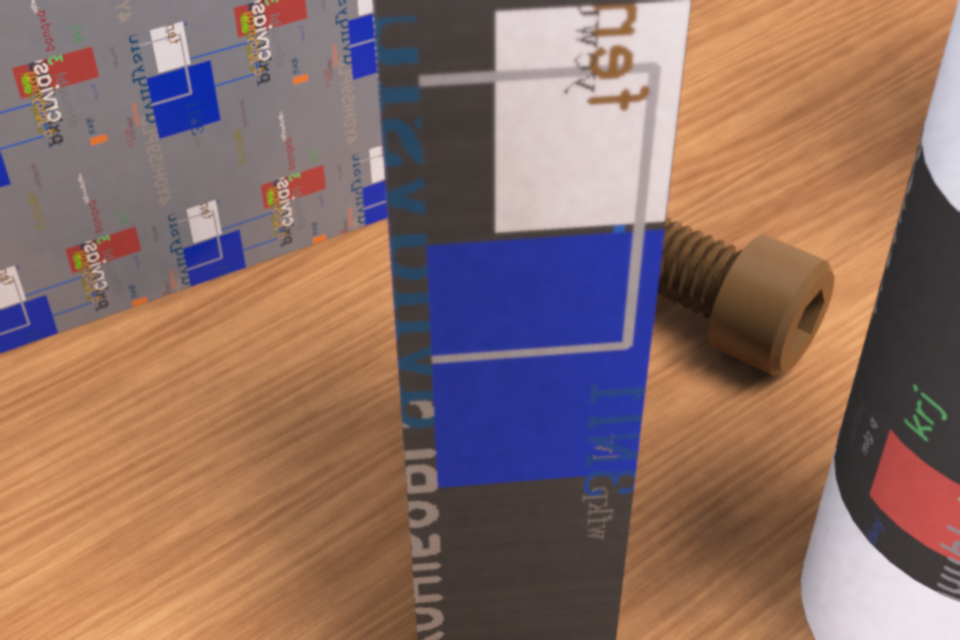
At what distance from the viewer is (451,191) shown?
0.17m

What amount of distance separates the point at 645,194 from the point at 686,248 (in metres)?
0.16

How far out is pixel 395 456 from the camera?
12.07 inches

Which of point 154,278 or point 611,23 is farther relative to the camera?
point 154,278

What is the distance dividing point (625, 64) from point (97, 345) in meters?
0.22

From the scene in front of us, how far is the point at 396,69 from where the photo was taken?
0.15m

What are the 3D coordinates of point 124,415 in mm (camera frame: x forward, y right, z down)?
(317, -87, 23)

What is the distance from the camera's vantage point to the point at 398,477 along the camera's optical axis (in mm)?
302

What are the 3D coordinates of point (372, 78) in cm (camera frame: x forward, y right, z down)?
(33.8, -2.8, -6.3)

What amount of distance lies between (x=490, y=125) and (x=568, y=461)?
0.218ft

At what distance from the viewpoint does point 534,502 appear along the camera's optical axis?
21.2 centimetres

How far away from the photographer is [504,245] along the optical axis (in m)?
0.17

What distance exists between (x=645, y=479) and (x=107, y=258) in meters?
0.15

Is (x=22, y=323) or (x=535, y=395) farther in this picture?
(x=22, y=323)

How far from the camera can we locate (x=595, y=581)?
229 millimetres

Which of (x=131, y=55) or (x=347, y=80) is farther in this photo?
(x=347, y=80)

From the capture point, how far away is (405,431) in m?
0.20

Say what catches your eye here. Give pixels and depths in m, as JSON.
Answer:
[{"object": "bolt", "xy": [748, 293], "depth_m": 0.308}]
